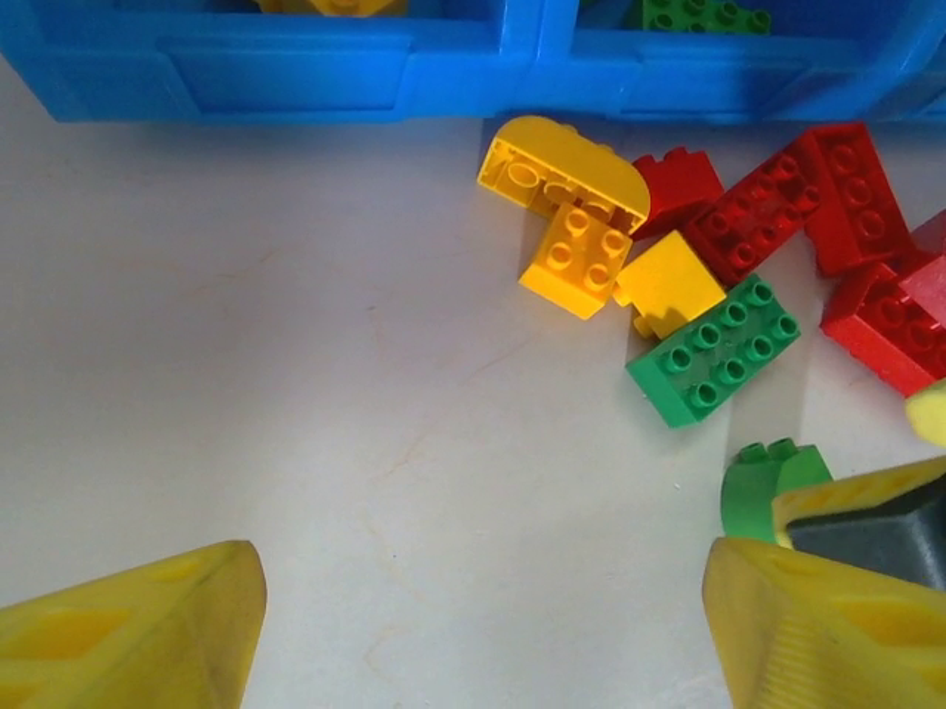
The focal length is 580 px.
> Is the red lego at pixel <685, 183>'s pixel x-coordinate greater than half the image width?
Yes
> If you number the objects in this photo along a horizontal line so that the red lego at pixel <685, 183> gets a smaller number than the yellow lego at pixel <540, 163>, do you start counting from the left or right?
Right
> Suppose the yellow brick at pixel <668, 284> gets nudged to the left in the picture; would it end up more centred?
Yes
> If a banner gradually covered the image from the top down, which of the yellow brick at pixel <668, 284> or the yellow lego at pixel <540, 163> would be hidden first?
The yellow lego
